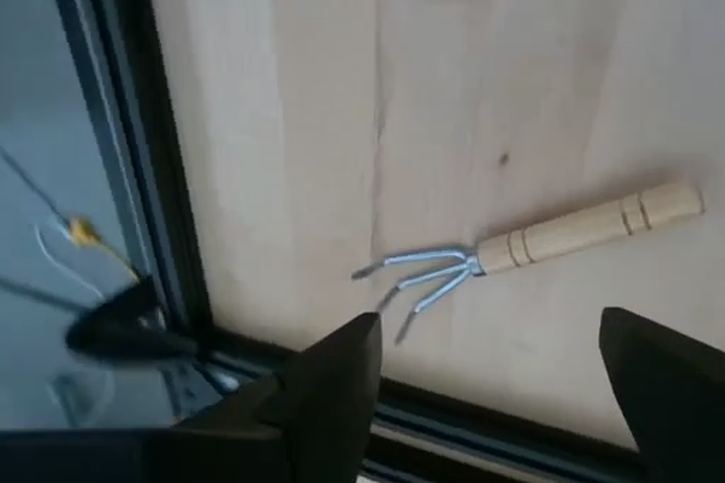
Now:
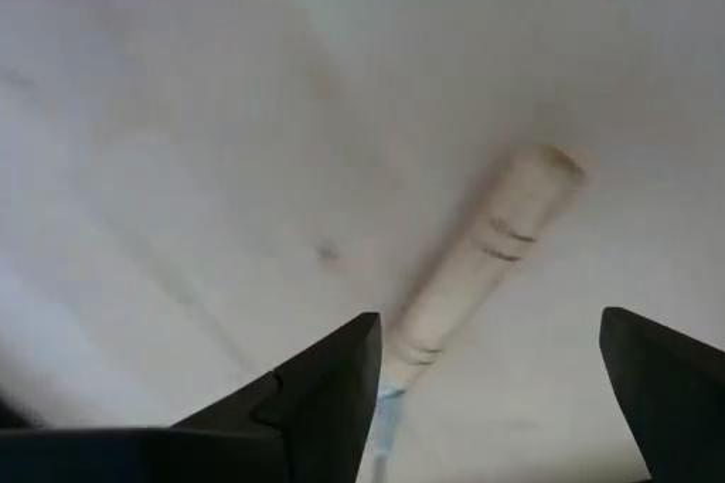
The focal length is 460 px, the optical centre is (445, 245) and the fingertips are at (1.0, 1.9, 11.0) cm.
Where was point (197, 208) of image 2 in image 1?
[449, 80]
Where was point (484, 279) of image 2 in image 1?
[606, 233]
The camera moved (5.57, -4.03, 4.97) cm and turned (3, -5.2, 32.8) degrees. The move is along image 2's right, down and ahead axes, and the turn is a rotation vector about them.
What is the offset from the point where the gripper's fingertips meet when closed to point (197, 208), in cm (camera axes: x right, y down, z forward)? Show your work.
Match in image 1: (449, 80)
Lens distortion: small
With the camera's turn undone = (449, 80) rotated by (-3, 5.2, -32.8) degrees = (406, 118)
Shift in x = 406 - 197 = 209 px
Pixels from centre = 406 - 445 = -39 px
Depth = (focal length · move right - pixels from centre · move ahead) / shift = (460 · 5.57 - (-39) · 4.97) / 209 = (2562.2 - (-193.83)) / 209 = 2756.03 / 209 = 13.2 cm
Right of the camera = (x - centre x) · depth / focal length = (197 - 445) · 13.2 / 460 = -7.1 cm
Down from the camera = (y - centre y) · depth / focal length = (208 - 245) · 13.2 / 460 = -1.1 cm
From the fingertips = (right, down, depth) - fingertips = (-7.1, -1.1, 13.2) - (1.0, 1.9, 11.0) = (-8.1, -3.0, 2.2) cm
Between the fingers? no
